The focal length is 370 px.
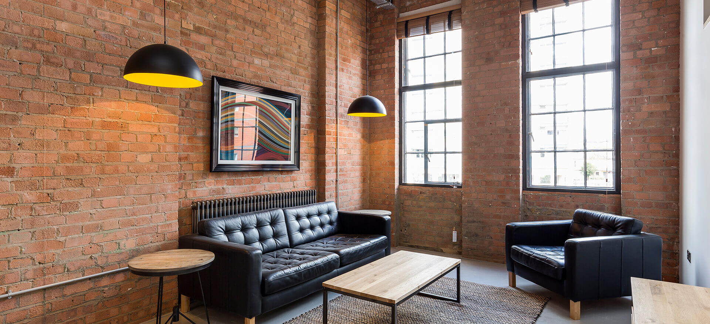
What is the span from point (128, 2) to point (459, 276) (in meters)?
3.53

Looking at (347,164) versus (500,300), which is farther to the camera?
(347,164)

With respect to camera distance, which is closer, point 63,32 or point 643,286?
point 643,286

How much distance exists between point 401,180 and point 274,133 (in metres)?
2.32

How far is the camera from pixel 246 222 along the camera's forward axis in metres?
3.49

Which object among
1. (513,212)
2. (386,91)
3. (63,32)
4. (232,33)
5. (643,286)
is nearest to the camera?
(643,286)

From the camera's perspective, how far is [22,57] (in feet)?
7.61

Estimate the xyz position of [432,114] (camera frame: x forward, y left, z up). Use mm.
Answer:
(5496, -1150, 712)

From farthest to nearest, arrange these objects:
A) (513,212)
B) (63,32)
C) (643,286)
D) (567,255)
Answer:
(513,212) > (567,255) > (63,32) > (643,286)

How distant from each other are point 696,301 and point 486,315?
148 cm

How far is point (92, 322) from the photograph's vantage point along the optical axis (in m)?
2.65

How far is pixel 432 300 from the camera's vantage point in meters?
3.41

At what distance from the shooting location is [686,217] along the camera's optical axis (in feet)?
11.2

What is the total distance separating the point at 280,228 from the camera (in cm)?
379

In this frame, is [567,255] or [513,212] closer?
[567,255]

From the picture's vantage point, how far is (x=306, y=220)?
414 centimetres

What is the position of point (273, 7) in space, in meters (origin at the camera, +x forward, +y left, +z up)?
(4.25, 0.94, 1.78)

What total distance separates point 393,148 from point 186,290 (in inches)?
136

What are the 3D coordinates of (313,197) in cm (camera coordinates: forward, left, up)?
(479, 54, -47)

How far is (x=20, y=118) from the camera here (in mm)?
2316

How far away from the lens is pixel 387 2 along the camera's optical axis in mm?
5391

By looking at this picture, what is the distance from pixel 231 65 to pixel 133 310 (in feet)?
7.78

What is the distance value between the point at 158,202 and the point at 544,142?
14.3 ft
